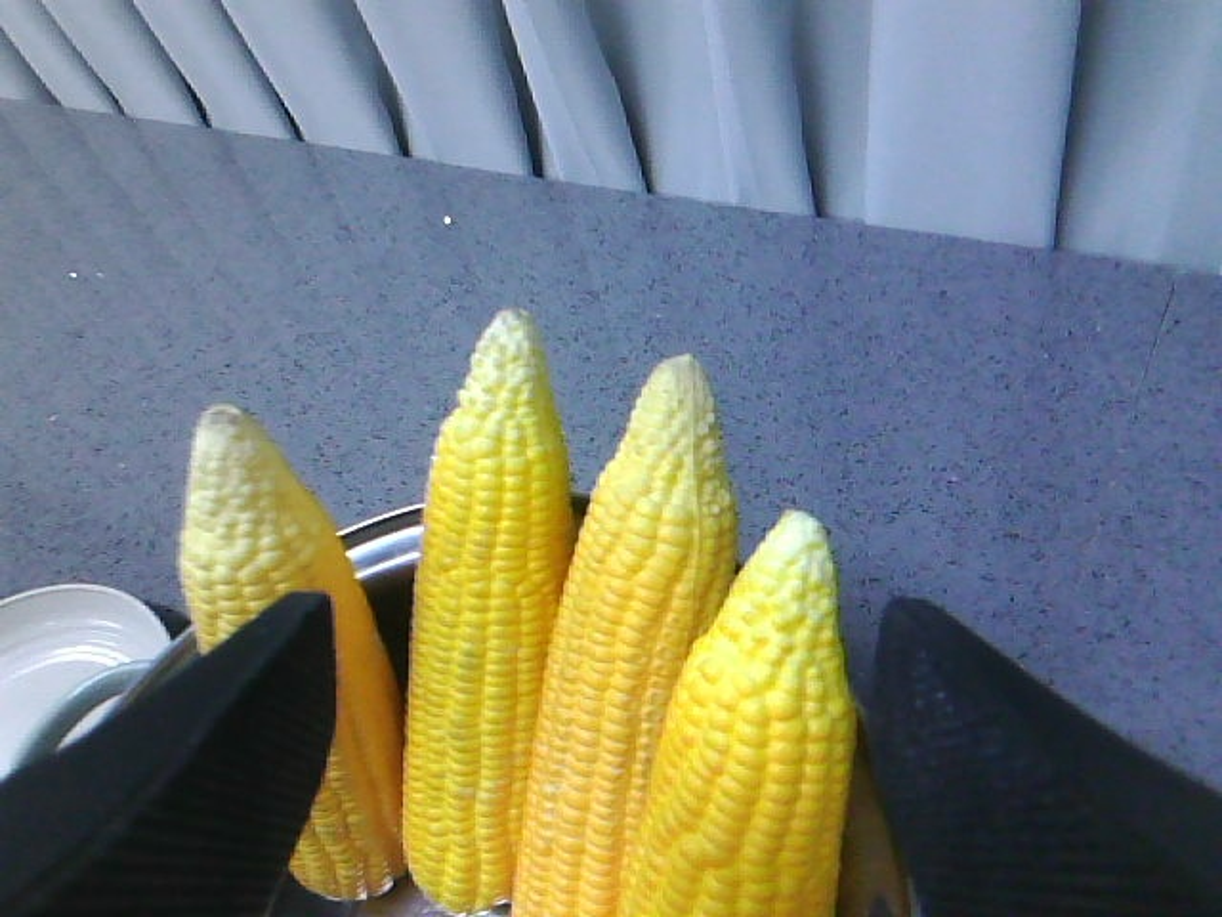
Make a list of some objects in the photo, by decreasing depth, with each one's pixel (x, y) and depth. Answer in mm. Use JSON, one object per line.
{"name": "white plate", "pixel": [52, 639], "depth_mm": 492}
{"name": "metal bowl", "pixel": [384, 549], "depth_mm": 322}
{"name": "yellow corn cob", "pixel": [499, 522], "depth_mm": 262}
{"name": "yellow corn cob", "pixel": [653, 558], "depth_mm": 244}
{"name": "yellow corn cob", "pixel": [252, 535], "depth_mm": 243}
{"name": "yellow corn cob", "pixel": [749, 789], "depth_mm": 206}

